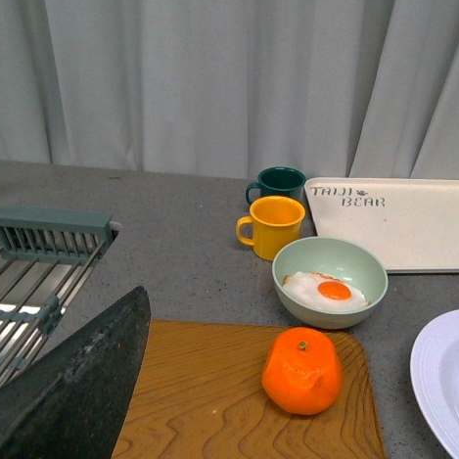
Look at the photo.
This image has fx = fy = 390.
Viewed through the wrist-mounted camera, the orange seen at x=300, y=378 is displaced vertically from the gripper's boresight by 20.4 cm down.
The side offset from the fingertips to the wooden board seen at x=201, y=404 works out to 7.7 cm to the left.
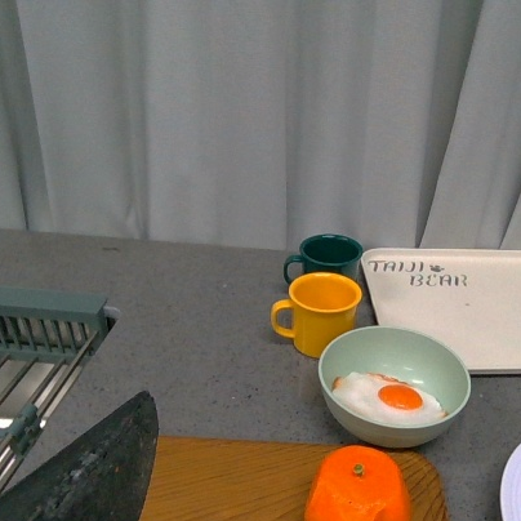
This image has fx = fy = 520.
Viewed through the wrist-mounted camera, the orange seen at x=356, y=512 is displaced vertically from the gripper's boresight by 20.4 cm down.
